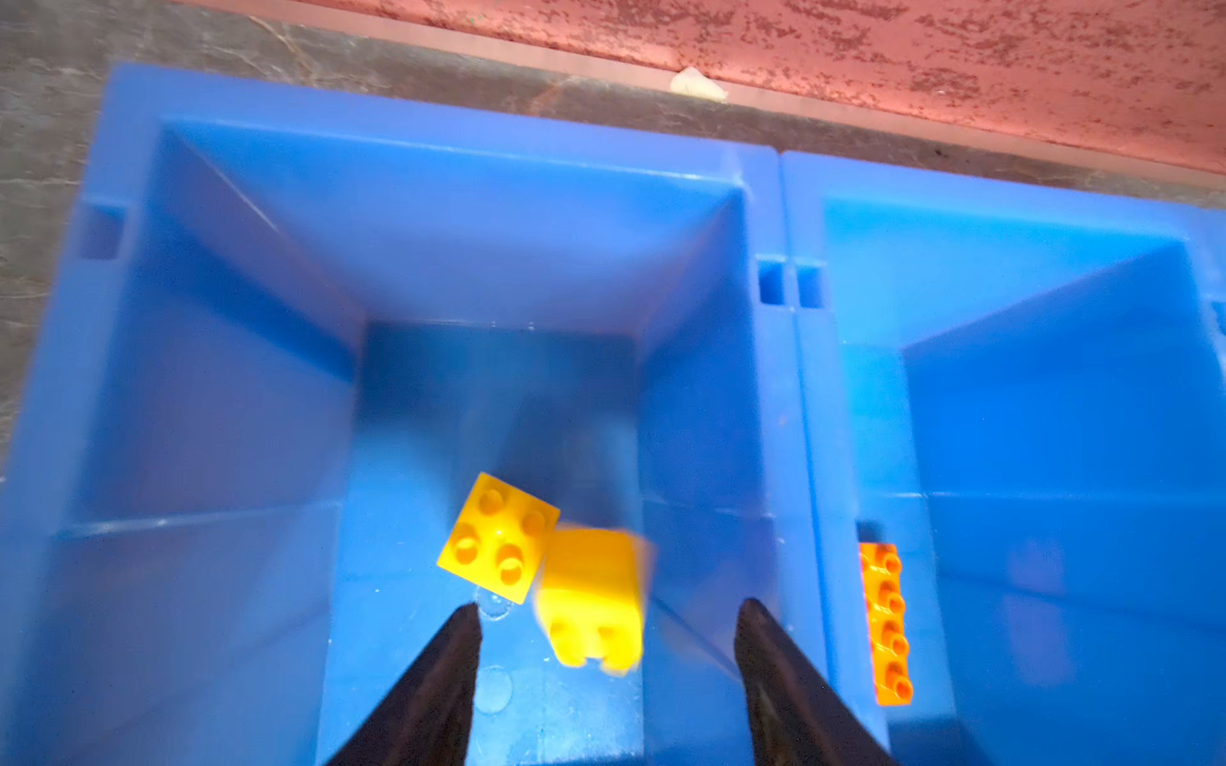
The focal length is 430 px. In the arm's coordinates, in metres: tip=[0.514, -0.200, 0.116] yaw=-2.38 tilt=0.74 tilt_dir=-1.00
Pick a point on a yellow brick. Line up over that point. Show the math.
Yellow brick: at (589, 594)
Going straight down, the gripper lands at: (576, 584)
Error right in the picture ≈ 0.004 m
Error up in the picture ≈ -0.003 m
Picture right, in the arm's axes = (cos(yaw), sin(yaw)) = (cos(-2.38), sin(-2.38)) = (-0.724, -0.690)
Picture up, in the arm's axes = (-sin(yaw), cos(yaw)) = (0.690, -0.724)
Move = error right * picture right + error up * picture up = 0.004 * (-0.724, -0.690) + (-0.003) * (0.690, -0.724) = (-0.005, -0.001) m
Goal = tip + move = (0.514, -0.200) + (-0.005, -0.001) = (0.509, -0.201) m
Distance to move = sqrt((-0.005)^2 + (-0.001)^2) = 0.005 m
Lined up to begin with (within 0.02 m)? 0.005 < 0.02, so yes
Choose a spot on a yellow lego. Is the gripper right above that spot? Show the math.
Yellow lego: at (504, 525)
Going straight down, the gripper lands at: (576, 584)
Error right in the picture ≈ -0.025 m
Error up in the picture ≈ 0.018 m
Picture right, in the arm's axes = (cos(yaw), sin(yaw)) = (cos(-2.38), sin(-2.38)) = (-0.724, -0.690)
Picture up, in the arm's axes = (-sin(yaw), cos(yaw)) = (0.690, -0.724)
Move = error right * picture right + error up * picture up = -0.025 * (-0.724, -0.690) + 0.018 * (0.690, -0.724) = (0.031, 0.004) m
Goal = tip + move = (0.514, -0.200) + (0.031, 0.004) = (0.545, -0.196) m
Distance to move = sqrt(0.031^2 + 0.004^2) = 0.031 m
Lined up (within 0.02 m)? 0.031 >= 0.02, so no
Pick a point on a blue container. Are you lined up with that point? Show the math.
Blue container: at (372, 299)
Going straight down, the gripper lands at: (576, 584)
Error right in the picture ≈ -0.080 m
Error up in the picture ≈ 0.097 m
Picture right, in the arm's axes = (cos(yaw), sin(yaw)) = (cos(-2.38), sin(-2.38)) = (-0.724, -0.690)
Picture up, in the arm's axes = (-sin(yaw), cos(yaw)) = (0.690, -0.724)
Move = error right * picture right + error up * picture up = -0.080 * (-0.724, -0.690) + 0.097 * (0.690, -0.724) = (0.125, -0.015) m
Goal = tip + move = (0.514, -0.200) + (0.125, -0.015) = (0.639, -0.215) m
Distance to move = sqrt(0.125^2 + (-0.015)^2) = 0.126 m
Lined up (within 0.02 m)? 0.126 >= 0.02, so no
